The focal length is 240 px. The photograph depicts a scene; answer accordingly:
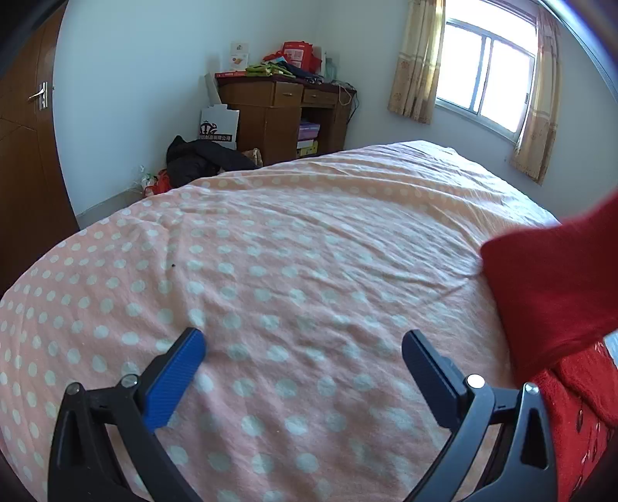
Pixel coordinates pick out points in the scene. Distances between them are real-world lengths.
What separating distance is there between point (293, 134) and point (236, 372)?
1.654 meters

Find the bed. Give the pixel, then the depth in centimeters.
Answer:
(293, 248), 16.8 centimeters

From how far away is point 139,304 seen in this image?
0.112m

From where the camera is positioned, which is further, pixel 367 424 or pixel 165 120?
pixel 165 120

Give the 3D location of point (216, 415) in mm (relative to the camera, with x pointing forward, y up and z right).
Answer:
(80, -64, -35)

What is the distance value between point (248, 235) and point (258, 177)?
117 mm

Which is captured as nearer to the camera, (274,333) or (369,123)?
(274,333)

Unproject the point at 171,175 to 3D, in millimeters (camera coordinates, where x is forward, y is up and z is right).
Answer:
(1207, 528, -773)

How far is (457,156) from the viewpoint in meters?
0.853

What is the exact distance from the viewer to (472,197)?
32.9 centimetres

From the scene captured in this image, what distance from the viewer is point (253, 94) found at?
1.190 m

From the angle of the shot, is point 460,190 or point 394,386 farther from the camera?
point 460,190

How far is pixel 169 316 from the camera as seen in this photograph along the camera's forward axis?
0.111 metres

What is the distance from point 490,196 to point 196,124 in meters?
1.724

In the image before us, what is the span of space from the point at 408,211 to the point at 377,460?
235 mm

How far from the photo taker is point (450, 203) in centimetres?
26.3

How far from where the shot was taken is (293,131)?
145.2 centimetres

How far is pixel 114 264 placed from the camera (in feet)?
0.419
